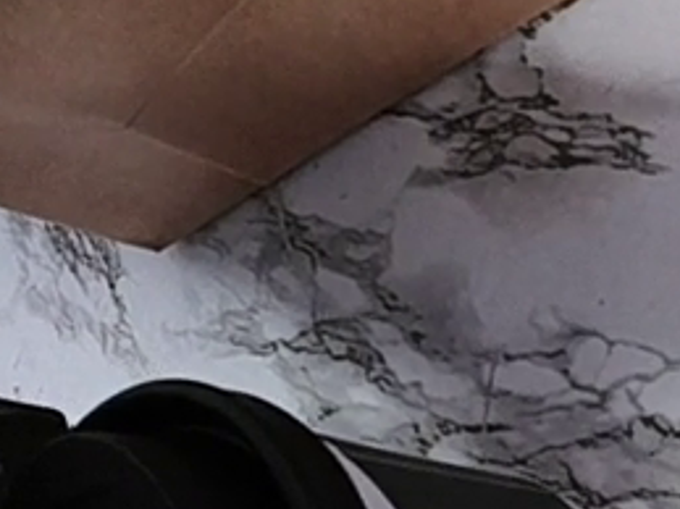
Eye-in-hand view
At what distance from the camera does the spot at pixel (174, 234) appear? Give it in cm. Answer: 30.6 centimetres.
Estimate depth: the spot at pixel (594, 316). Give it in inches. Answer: 8.3 inches.
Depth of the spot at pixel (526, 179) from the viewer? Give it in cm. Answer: 23.2 centimetres.
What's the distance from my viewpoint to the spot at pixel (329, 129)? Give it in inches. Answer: 10.6 inches.
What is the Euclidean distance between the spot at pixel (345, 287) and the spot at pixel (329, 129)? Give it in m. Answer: 0.047 metres.
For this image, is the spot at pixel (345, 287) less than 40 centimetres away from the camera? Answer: Yes.
